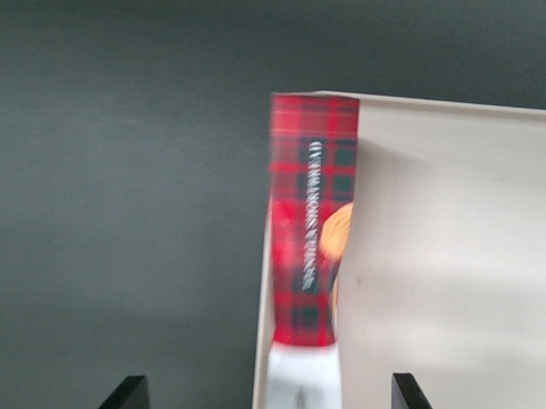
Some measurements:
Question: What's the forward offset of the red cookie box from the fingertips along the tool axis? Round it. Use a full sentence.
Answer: The gripper's remaining advance to be level with the red cookie box is 3 cm.

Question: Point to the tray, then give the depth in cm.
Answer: column 489, row 269, 30 cm

